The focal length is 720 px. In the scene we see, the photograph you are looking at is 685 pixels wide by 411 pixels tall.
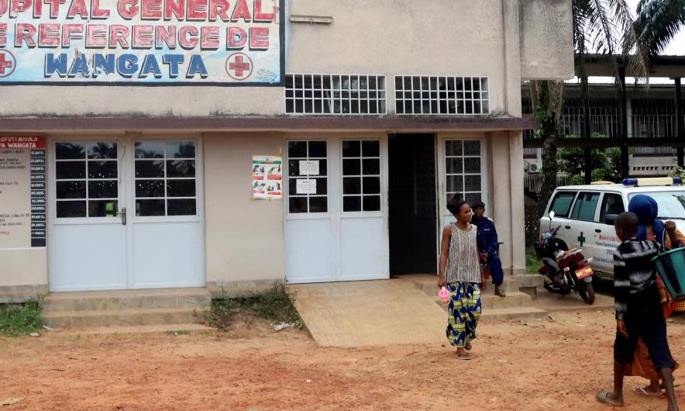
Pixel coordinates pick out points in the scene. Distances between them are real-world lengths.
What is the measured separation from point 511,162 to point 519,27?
2.04m

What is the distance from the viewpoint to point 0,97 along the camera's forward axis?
9.17 meters

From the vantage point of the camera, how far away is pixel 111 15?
9.49 metres

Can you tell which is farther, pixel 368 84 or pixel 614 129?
pixel 614 129

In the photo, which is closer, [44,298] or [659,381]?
[659,381]

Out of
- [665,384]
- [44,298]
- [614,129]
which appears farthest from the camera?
[614,129]

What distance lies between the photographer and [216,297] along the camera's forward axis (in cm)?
959

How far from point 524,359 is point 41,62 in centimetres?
702

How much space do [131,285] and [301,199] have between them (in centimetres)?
266

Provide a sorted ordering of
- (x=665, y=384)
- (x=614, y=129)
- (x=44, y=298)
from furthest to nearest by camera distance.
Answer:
(x=614, y=129)
(x=44, y=298)
(x=665, y=384)

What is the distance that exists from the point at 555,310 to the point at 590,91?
14049 mm

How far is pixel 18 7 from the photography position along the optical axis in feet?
30.5

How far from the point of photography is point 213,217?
976 cm

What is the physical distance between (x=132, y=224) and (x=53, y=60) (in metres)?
2.38

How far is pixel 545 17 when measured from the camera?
10811 mm

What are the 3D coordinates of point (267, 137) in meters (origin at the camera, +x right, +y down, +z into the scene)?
(-1.04, -0.94, 9.94)

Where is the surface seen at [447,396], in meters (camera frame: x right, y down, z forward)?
(0.88, 1.60, 6.00)

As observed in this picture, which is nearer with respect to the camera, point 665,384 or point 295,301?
point 665,384

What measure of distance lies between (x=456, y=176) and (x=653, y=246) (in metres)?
5.35

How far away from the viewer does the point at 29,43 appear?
9297mm

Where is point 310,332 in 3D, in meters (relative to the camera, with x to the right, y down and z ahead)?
(-0.38, 1.51, 8.52)

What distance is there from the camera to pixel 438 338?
832 centimetres

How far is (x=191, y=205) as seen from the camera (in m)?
9.99
